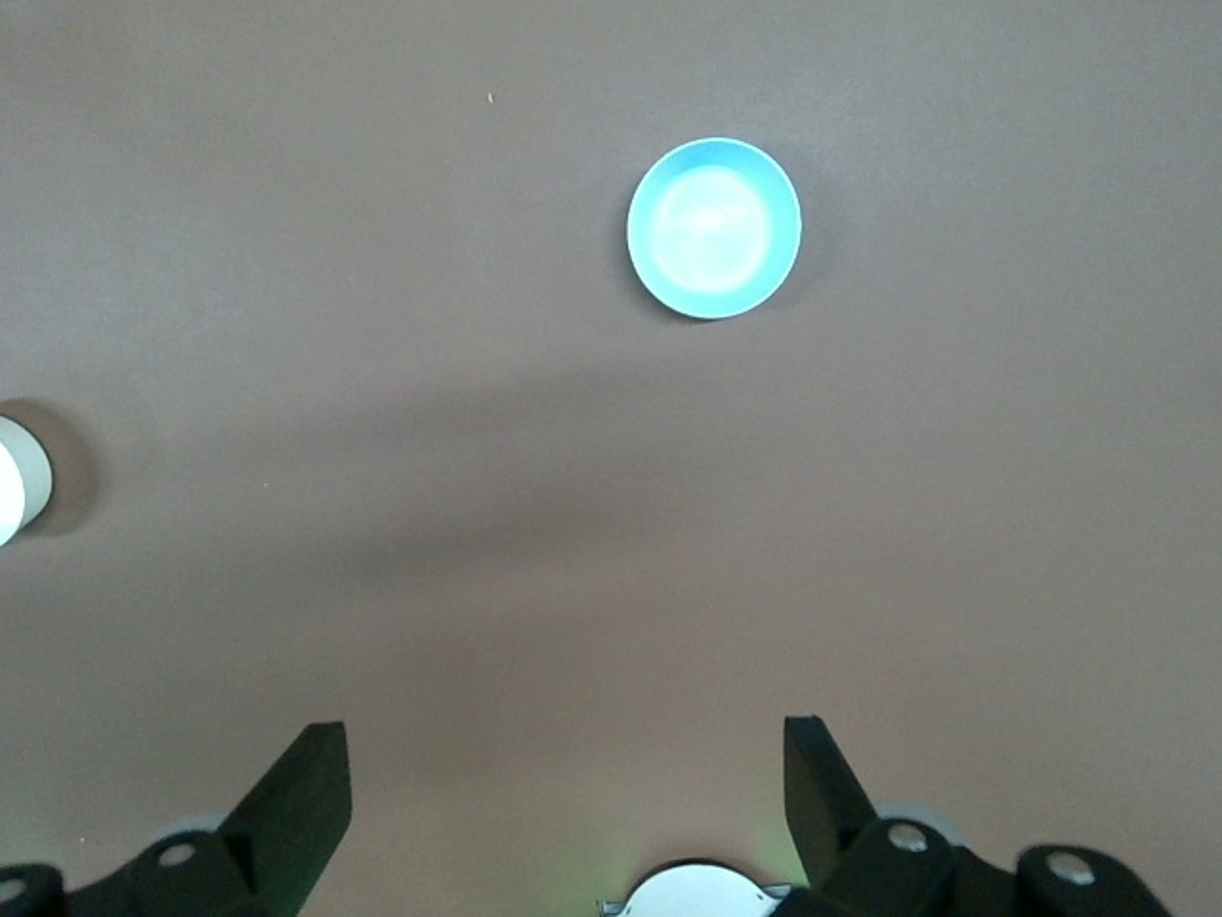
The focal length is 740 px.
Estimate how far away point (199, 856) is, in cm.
10.3
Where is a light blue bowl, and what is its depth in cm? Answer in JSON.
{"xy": [715, 214], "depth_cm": 53.8}
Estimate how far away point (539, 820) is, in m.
0.689
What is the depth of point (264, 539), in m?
0.627
